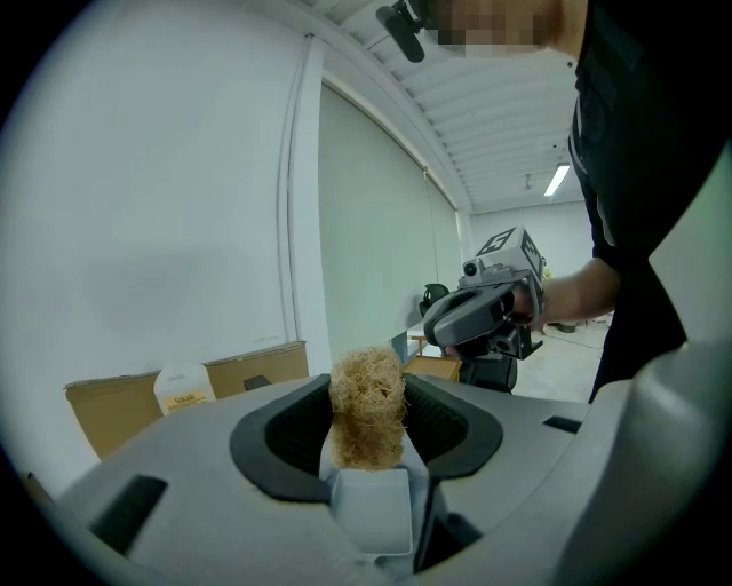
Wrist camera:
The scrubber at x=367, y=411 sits 78 millimeters from the camera.
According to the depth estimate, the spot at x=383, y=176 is 1228 millimeters from the camera.
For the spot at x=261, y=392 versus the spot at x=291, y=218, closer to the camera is the spot at x=261, y=392.
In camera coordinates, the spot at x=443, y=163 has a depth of 1975 millimeters.
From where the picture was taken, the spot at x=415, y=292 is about 1484 millimeters away.
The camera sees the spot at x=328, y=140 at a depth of 821 millimeters.
